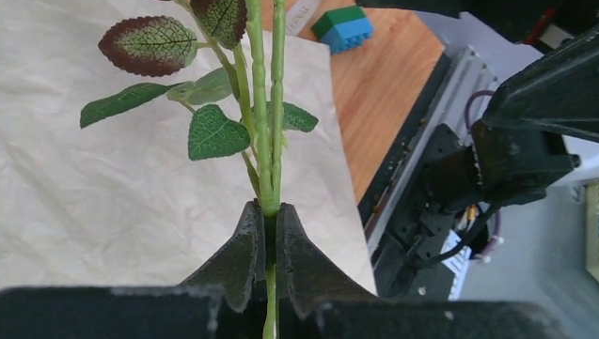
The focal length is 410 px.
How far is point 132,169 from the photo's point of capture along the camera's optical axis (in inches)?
12.11

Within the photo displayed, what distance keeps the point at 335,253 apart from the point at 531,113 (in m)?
0.267

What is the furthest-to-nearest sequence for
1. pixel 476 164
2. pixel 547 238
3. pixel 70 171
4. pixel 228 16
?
1. pixel 547 238
2. pixel 476 164
3. pixel 70 171
4. pixel 228 16

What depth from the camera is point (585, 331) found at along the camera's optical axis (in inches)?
22.72

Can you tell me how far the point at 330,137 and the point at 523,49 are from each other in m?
0.420

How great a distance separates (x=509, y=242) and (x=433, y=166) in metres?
0.174

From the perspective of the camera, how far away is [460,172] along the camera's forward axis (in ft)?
1.468

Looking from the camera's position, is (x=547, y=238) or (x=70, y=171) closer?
(x=70, y=171)

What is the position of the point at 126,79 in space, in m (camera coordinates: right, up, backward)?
(-0.144, 0.075, -0.328)

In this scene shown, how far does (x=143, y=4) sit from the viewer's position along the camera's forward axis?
33.8cm

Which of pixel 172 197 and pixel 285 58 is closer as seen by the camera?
pixel 172 197

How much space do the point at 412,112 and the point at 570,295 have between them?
34.5 cm

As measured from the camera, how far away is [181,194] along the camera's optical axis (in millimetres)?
325

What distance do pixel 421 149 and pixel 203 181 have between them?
11.59 inches

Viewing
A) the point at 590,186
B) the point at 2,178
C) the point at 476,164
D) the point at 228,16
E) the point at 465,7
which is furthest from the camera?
the point at 590,186

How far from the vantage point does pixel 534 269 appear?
1.854ft

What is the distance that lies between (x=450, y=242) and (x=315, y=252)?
43.1 centimetres

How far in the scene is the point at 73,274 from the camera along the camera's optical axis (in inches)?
10.38

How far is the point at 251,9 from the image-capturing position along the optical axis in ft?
0.365

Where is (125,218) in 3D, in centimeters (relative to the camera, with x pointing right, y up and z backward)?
(-12.9, -3.6, -29.4)

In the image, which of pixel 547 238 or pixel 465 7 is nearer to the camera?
pixel 465 7

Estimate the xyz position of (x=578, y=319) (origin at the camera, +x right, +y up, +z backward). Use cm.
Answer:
(38.4, -20.7, -57.9)

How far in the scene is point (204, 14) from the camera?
108 mm
